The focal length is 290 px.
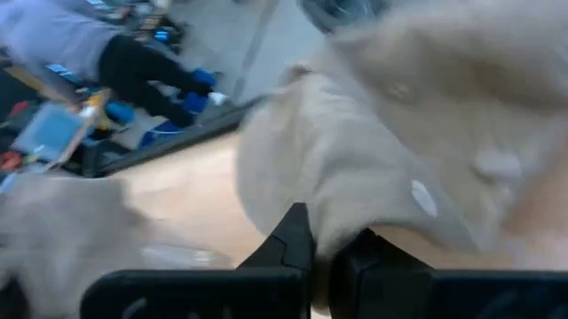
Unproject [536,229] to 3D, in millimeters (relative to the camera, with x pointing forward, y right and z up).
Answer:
(133, 116, -32)

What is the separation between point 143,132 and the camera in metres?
3.083

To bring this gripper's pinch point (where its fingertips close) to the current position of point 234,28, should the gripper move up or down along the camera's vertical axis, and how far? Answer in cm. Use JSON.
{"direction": "up", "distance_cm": 170.6}

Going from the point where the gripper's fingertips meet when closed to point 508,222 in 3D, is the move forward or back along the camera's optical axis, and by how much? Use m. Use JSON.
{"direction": "forward", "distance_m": 0.033}

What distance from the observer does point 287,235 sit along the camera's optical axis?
0.245 feet

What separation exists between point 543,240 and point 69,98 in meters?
2.584

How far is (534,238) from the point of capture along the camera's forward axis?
132 millimetres

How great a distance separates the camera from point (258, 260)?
0.204 ft

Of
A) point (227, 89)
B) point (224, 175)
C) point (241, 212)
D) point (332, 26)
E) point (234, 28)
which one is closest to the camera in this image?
point (241, 212)

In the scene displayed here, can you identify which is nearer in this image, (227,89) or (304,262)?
(304,262)

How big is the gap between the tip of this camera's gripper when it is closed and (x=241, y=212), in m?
0.184

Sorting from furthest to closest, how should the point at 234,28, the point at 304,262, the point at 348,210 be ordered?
1. the point at 234,28
2. the point at 348,210
3. the point at 304,262

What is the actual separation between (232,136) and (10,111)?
7.770 feet

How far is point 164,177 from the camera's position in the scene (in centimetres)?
44.5

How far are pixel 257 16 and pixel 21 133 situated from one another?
2.528 m

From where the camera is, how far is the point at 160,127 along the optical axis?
2.945 metres

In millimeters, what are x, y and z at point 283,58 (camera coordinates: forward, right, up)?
(2398, -35, 859)

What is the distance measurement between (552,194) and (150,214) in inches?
16.97

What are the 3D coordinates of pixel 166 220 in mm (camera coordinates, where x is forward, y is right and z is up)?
(374, -159, -77)

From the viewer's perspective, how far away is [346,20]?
149.8cm

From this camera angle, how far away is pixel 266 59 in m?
2.605

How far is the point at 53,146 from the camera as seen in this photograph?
6.366 feet

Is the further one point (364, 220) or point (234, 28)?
point (234, 28)

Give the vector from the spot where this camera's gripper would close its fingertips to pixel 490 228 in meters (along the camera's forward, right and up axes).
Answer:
(0.035, 0.092, -0.015)

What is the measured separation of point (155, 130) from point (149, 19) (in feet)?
3.610

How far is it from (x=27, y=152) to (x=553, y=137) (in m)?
2.549

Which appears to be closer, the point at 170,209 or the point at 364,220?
the point at 364,220
